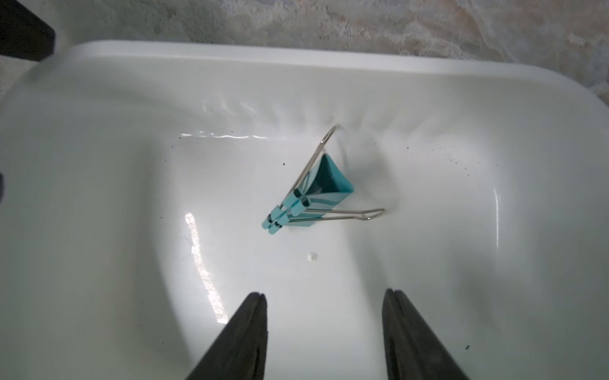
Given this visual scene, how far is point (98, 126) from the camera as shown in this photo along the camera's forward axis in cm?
13.2

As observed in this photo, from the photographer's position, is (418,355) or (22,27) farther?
(22,27)

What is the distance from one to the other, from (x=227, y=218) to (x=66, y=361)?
9.1cm

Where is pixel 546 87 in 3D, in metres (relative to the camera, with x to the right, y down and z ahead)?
(0.097, -0.038, 0.099)

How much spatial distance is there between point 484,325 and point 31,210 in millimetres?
222

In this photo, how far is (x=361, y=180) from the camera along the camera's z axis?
15.4cm

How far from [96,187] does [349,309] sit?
14.6cm

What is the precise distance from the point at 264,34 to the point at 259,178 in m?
0.09

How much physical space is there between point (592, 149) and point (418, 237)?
3.19 inches

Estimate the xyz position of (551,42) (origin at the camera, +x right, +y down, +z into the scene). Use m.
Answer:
(0.151, -0.084, 0.152)

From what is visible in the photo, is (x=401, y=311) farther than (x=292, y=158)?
No

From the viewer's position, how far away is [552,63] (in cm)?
15.0

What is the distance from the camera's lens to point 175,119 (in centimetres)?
15.3

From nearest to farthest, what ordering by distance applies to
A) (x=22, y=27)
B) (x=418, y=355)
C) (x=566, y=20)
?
1. (x=418, y=355)
2. (x=22, y=27)
3. (x=566, y=20)

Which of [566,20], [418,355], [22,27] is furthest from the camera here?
[566,20]

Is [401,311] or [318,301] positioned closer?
[401,311]

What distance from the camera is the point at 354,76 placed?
107mm

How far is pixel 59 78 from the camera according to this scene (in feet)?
0.37

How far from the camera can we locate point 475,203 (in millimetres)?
145

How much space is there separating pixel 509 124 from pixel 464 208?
0.05 meters

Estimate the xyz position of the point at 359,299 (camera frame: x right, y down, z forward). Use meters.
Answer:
(0.032, 0.058, 0.148)

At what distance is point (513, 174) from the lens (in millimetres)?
132

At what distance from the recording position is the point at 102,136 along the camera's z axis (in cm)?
13.6
